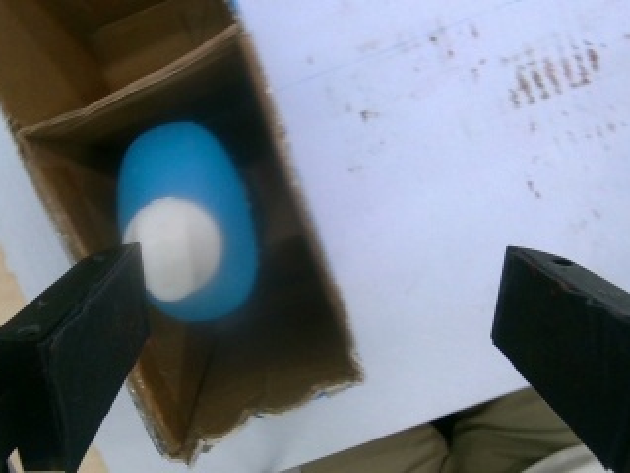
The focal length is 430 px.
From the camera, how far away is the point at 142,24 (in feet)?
1.018

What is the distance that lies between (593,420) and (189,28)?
334 millimetres

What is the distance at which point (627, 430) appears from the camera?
6.9 centimetres

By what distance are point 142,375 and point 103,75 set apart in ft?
0.772

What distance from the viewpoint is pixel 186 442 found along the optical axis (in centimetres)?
18.4

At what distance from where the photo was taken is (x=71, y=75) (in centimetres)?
23.6

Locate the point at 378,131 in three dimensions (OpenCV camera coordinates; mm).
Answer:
(49, -82, 338)

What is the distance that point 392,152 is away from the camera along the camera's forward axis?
341mm

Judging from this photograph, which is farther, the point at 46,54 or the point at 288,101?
the point at 288,101

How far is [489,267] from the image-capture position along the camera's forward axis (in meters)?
0.359

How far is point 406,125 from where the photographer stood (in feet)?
1.113

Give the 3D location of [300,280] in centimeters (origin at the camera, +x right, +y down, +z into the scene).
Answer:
(-1.2, 3.4, 33.0)

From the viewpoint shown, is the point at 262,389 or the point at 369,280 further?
the point at 369,280

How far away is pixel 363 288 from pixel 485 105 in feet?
0.563

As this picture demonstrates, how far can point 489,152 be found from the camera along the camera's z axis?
0.348m

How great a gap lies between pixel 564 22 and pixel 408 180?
167 millimetres

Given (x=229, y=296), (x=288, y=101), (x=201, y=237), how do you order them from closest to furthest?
1. (x=201, y=237)
2. (x=229, y=296)
3. (x=288, y=101)
